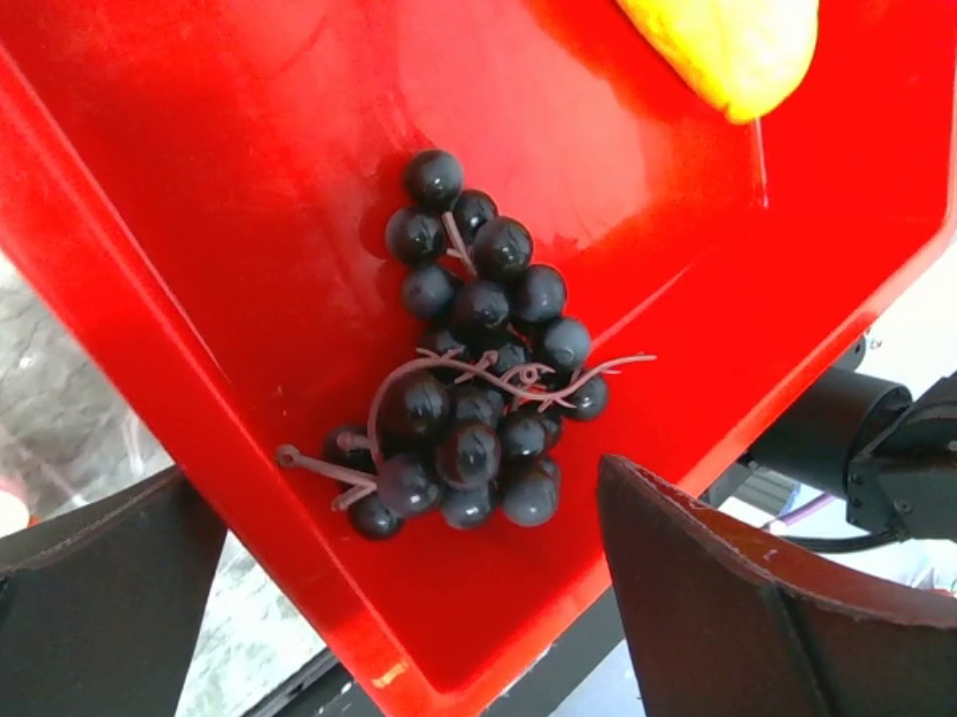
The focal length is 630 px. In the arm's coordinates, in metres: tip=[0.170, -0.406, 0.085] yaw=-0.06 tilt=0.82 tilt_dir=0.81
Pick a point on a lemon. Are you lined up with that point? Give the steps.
Lemon: at (743, 52)
Where the gripper would land if lowered vertically: (306, 397)
Gap right in the image ≈ 0.148 m
Gap up in the image ≈ 0.111 m
Image right, in the arm's axes = (cos(yaw), sin(yaw)) = (cos(-0.06), sin(-0.06)) = (0.998, -0.060)
Image up, in the arm's axes = (-sin(yaw), cos(yaw)) = (0.060, 0.998)
Move = gap right * image right + gap up * image up = 0.148 * (0.998, -0.060) + 0.111 * (0.060, 0.998) = (0.154, 0.102) m
Goal = tip + move = (0.170, -0.406) + (0.154, 0.102) = (0.324, -0.304) m
Distance to move = sqrt(0.154^2 + 0.102^2) = 0.185 m
Lined up (within 0.02 m)? 0.185 >= 0.02, so no
